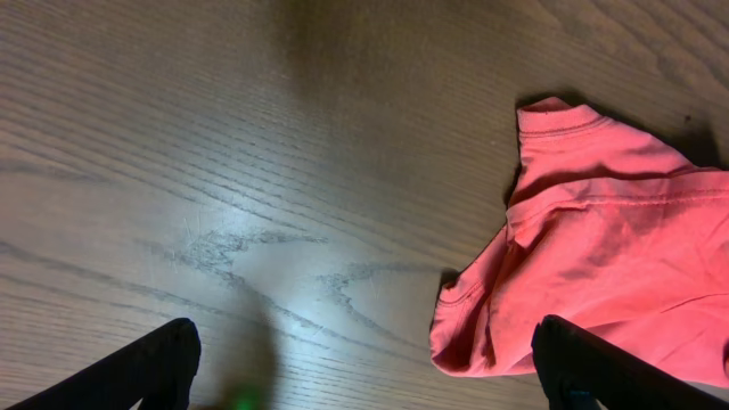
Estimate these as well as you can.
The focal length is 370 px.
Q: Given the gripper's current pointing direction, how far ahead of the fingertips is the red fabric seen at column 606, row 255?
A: About 135mm.
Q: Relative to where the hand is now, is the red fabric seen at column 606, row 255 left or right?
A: Right.
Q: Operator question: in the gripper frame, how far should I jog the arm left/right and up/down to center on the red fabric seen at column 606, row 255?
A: 160mm right, 65mm down.
